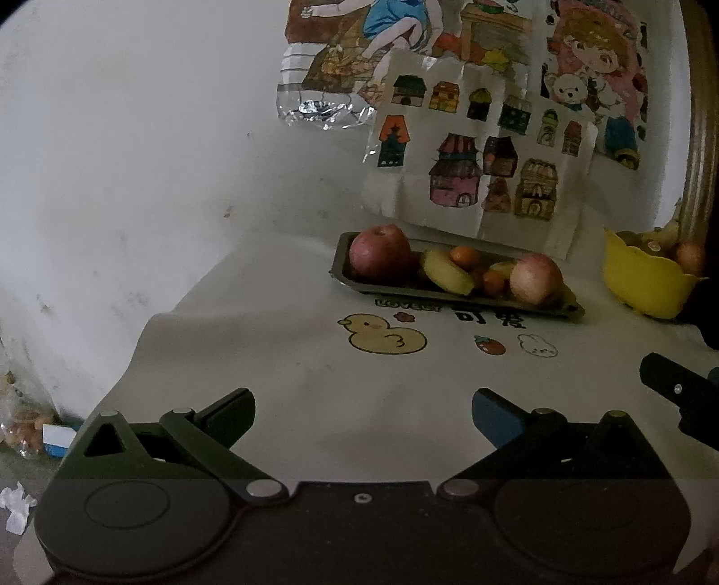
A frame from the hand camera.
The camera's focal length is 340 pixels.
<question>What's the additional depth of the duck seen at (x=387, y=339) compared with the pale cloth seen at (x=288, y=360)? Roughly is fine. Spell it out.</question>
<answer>Four centimetres</answer>
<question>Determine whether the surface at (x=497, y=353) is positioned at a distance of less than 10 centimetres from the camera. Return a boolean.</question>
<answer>False</answer>
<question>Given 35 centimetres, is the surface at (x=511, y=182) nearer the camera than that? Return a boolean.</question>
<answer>False</answer>
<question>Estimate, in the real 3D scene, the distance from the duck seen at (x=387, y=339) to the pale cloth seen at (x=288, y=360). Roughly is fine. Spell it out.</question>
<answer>Eight centimetres</answer>
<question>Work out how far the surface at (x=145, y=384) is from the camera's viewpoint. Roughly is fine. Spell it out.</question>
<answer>Eighteen centimetres</answer>
